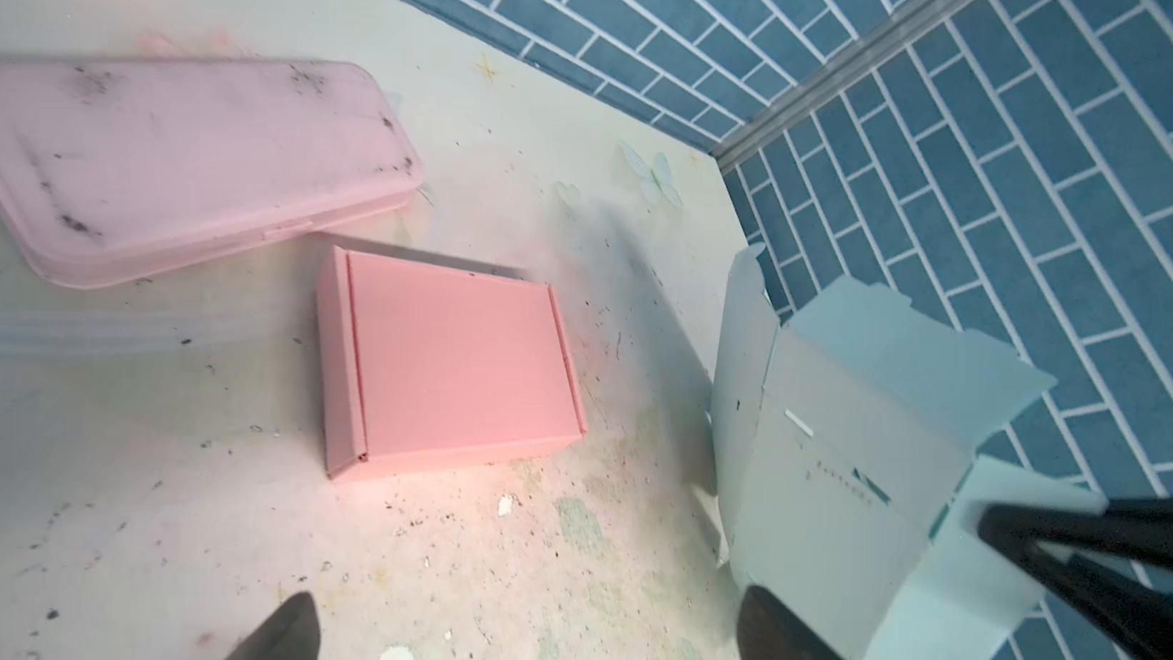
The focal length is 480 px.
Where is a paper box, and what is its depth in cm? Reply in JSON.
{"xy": [860, 401], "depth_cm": 22.9}
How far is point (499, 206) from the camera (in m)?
0.406
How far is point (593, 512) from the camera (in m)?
0.349
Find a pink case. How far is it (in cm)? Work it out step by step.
Location: (149, 165)
Opposite edges: (180, 61), (186, 264)
Size in the image = √((186 − 180)² + (264 − 61)²) = 203 px
Actual size ≈ 10.0 cm
Distance from the camera = focal length × actual size ÷ size in the image = 480 × 10.0 ÷ 203 = 23.6 cm
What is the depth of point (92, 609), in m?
0.181
